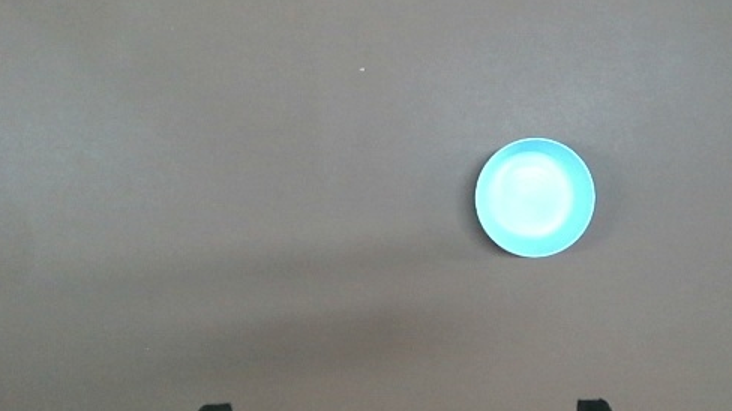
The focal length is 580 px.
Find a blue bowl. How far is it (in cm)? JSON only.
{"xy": [536, 198], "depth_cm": 62.2}
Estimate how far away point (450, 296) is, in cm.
63.8
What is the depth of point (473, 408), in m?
0.65
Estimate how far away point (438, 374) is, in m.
0.64
